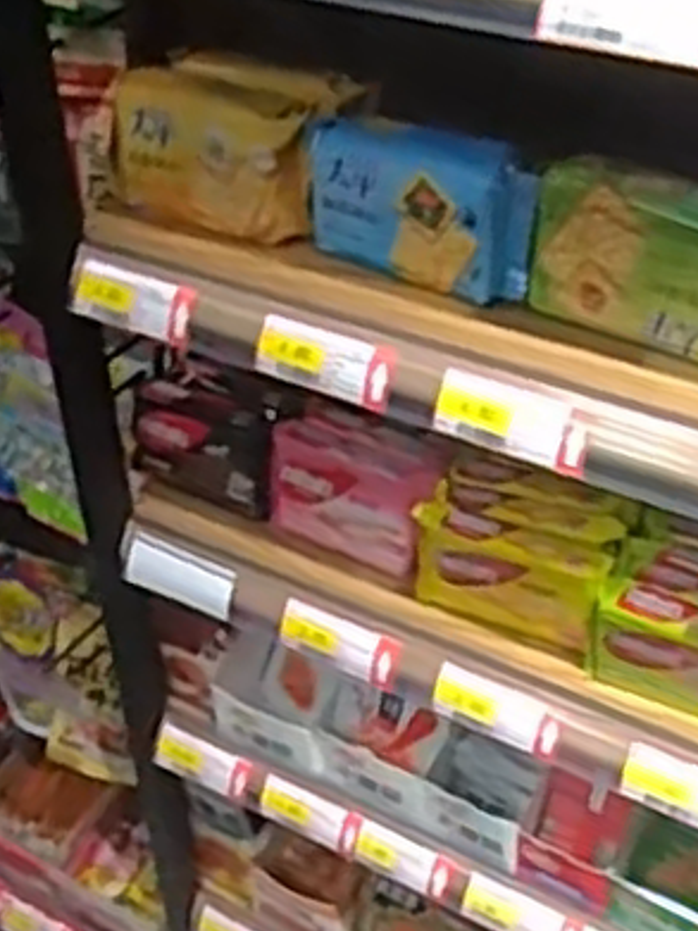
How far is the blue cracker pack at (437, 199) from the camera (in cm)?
84.4
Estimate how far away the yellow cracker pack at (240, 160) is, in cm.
92.5
